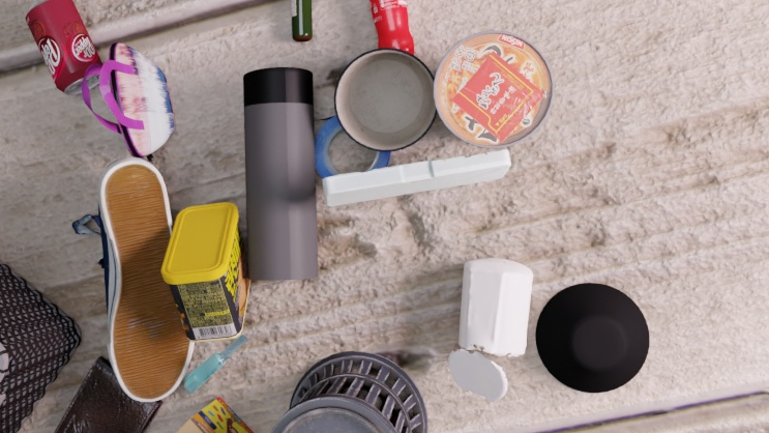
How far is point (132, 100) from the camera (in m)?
1.069
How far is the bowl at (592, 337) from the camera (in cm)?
105.0
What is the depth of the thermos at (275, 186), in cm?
110.9
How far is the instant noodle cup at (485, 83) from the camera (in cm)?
104.9
